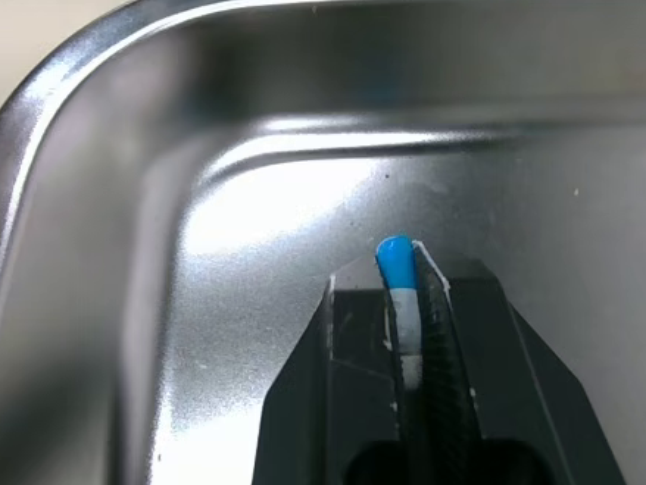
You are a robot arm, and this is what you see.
the point at [169, 178] distance from the blue-white capsule seen at [393, 262] = 0.047 m
depth of the point at [192, 194] = 0.114 m
camera depth of the blue-white capsule seen at [393, 262] = 0.098 m
3D distance between the point at [283, 178] and the point at [427, 268] = 0.038 m
distance camera to the point at [283, 178] = 0.117 m
the point at [598, 11] distance to camera = 0.107 m
